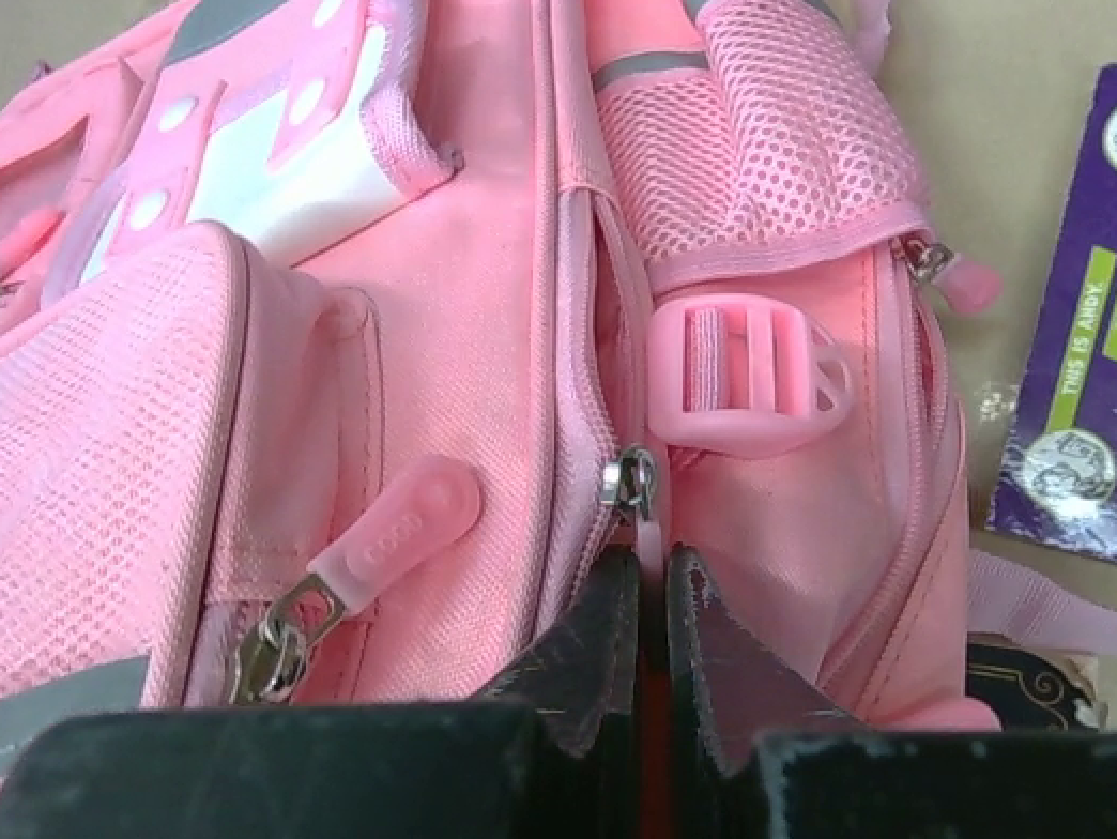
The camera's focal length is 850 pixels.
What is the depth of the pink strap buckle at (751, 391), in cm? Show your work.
Actual size ~ 3.0 cm
Edge pixels: (751, 296), (751, 456)
Size in pixels = 456 - 296 = 160 px
Distance = focal length * actual size / size in pixels = 850 * 3.0 / 160 = 15.9 cm
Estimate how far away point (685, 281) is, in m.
0.163
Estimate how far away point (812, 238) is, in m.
0.168
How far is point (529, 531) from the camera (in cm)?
12.9
